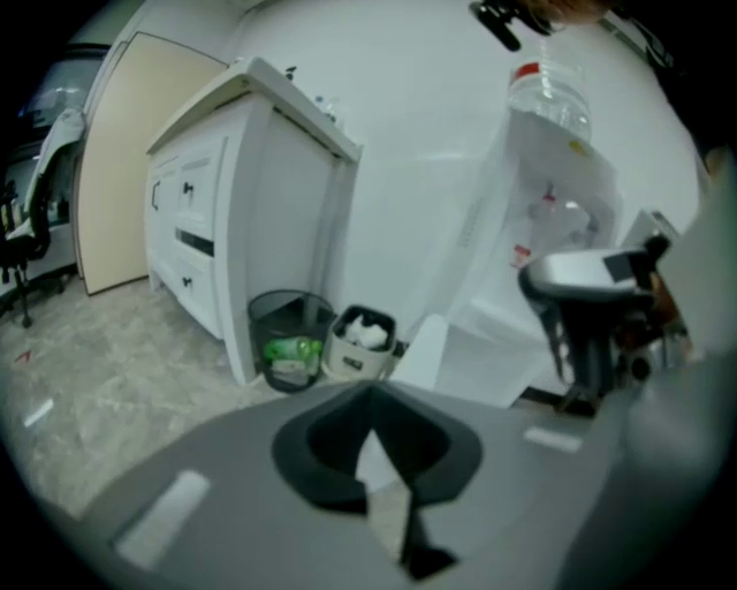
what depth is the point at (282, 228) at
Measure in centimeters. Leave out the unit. 45.5
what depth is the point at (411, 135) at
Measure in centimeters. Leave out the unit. 47.9
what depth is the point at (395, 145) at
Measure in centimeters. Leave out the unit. 50.6
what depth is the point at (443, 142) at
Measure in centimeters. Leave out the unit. 45.7
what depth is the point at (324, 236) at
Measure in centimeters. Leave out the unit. 65.4
